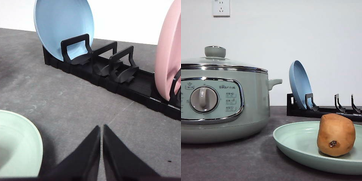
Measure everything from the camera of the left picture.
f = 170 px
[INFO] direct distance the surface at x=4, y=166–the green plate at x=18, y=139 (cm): 4.1
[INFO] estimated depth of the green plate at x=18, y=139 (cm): 25.8
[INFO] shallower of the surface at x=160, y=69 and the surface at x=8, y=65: surface at x=160, y=69
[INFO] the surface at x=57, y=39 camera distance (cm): 46.1
